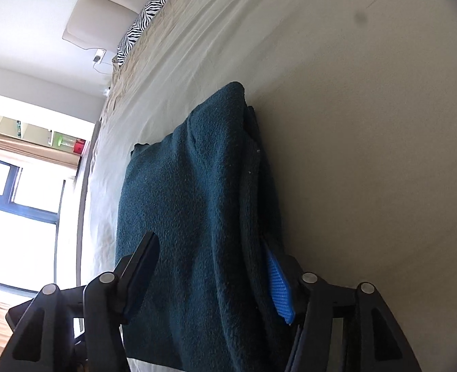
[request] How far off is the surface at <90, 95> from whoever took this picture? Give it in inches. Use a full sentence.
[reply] The surface at <90, 95> sits 75 inches from the camera.
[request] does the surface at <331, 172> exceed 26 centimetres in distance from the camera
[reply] nope
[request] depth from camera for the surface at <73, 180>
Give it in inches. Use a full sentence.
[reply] The surface at <73, 180> has a depth from the camera of 91 inches.
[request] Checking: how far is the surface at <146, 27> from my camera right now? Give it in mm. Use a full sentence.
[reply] The camera is separated from the surface at <146, 27> by 944 millimetres.
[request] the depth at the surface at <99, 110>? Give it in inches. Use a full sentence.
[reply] The depth of the surface at <99, 110> is 77 inches.
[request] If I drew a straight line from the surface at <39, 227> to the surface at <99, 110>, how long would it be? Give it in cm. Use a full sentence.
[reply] The vector from the surface at <39, 227> to the surface at <99, 110> has a length of 174 centimetres.
